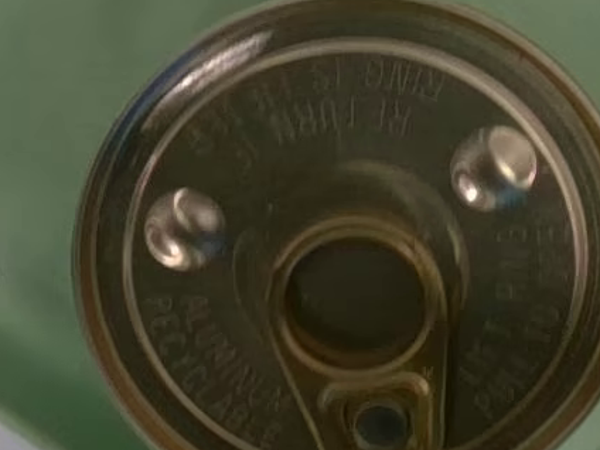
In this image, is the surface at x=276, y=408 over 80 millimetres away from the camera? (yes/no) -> yes
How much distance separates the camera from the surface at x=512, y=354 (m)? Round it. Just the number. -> 0.11
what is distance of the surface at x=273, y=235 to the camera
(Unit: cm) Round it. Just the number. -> 10
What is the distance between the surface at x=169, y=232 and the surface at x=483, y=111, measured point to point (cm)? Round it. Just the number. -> 4
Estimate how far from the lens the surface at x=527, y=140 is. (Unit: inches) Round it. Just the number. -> 4
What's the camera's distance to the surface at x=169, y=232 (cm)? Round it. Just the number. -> 10
